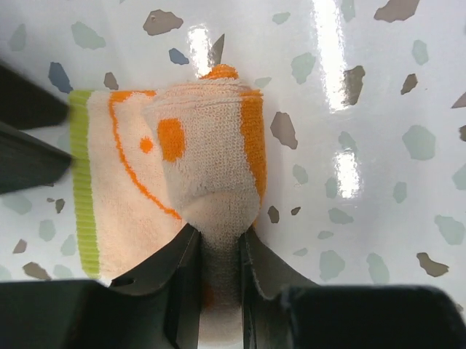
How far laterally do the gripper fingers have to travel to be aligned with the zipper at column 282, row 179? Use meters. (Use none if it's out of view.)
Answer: none
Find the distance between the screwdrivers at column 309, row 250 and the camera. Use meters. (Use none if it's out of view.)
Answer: none
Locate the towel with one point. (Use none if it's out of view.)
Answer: column 175, row 161
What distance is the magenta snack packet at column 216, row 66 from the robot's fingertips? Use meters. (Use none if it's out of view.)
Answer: none
